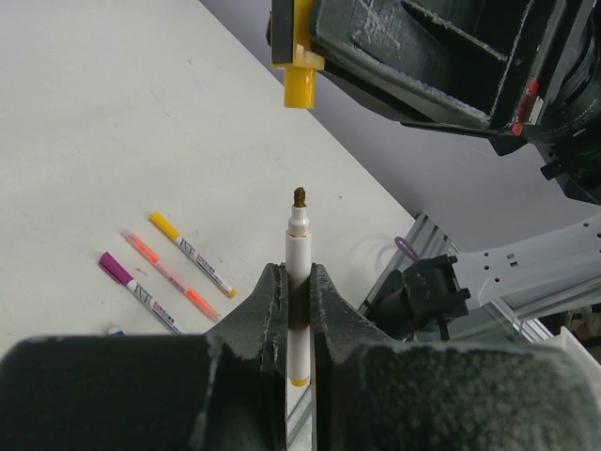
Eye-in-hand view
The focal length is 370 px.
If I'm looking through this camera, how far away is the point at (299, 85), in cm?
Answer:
about 10.5 centimeters
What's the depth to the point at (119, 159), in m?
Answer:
about 0.472 meters
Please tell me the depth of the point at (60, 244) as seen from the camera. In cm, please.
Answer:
about 38.3 centimeters
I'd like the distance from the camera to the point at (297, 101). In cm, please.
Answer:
about 10.7 centimeters
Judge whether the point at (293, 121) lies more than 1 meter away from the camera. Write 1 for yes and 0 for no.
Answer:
0
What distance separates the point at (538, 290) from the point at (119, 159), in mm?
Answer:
about 795 millimeters
